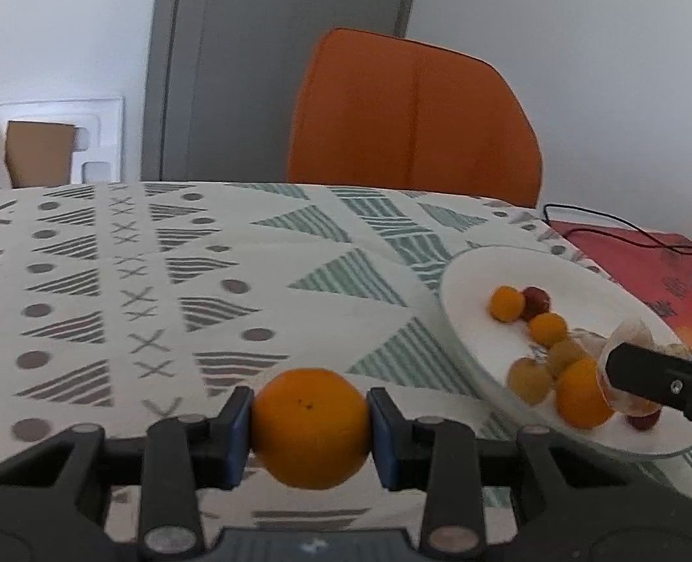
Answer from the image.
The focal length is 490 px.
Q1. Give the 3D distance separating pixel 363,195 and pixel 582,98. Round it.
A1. 0.80 m

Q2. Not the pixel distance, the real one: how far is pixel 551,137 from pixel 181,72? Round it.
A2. 1.12 m

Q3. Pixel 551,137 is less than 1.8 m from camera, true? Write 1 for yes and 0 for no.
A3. 1

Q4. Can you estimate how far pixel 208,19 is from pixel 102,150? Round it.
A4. 0.54 m

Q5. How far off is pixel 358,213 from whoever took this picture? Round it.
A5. 0.43 m

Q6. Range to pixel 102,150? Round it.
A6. 1.39 m

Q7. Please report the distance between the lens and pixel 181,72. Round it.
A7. 1.38 m

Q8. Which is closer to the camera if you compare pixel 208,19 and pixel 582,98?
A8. Pixel 582,98

